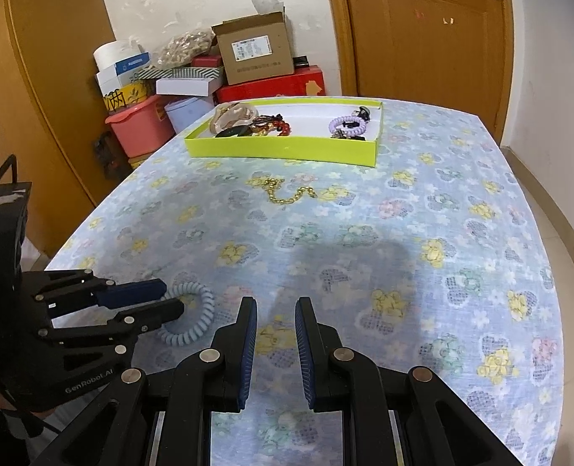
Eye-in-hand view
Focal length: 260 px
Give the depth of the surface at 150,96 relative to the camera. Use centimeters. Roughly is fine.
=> 79 cm
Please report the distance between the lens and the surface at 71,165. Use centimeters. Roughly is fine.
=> 64 cm
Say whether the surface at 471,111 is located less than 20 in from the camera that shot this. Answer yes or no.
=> no
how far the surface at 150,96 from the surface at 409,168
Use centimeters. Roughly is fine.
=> 95 cm
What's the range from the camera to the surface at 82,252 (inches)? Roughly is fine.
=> 10 in
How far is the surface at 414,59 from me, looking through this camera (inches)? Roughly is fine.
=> 32 in
